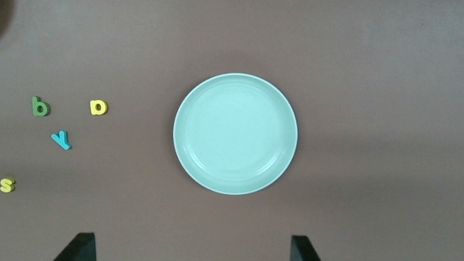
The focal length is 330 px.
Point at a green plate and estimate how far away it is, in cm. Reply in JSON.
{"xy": [235, 127], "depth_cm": 54.8}
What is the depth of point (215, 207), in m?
0.577
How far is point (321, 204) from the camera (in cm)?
57.1
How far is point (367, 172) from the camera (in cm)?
56.0
